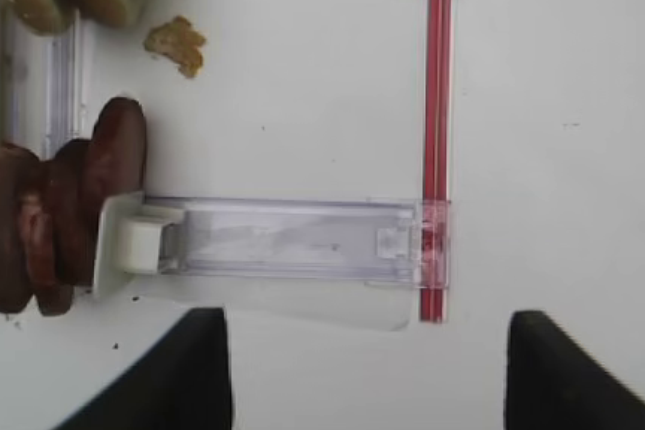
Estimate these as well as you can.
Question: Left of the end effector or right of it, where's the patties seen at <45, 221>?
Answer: left

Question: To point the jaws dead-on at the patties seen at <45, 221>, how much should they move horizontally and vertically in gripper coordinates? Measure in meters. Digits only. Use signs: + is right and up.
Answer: [-0.116, -0.041]

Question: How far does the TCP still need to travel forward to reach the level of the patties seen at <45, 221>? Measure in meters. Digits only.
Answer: 0.140

